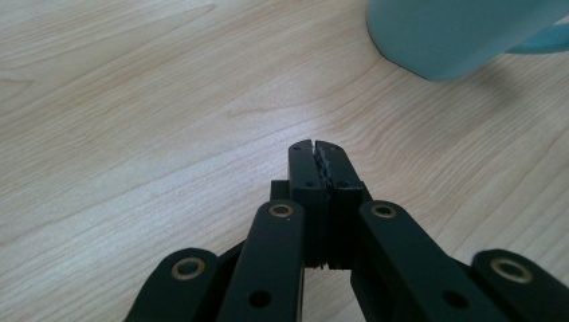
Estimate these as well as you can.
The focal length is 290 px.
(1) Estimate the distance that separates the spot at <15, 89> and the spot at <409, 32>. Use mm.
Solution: 180 mm
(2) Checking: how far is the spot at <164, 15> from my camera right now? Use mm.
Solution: 146 mm
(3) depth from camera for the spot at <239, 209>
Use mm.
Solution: 127 mm
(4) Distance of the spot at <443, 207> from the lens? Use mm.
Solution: 141 mm
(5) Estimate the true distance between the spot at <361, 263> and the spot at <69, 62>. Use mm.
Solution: 150 mm
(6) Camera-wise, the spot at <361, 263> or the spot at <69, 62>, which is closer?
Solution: The spot at <361, 263>
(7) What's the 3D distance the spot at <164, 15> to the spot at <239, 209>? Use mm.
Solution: 105 mm
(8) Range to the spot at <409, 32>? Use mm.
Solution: 138 mm
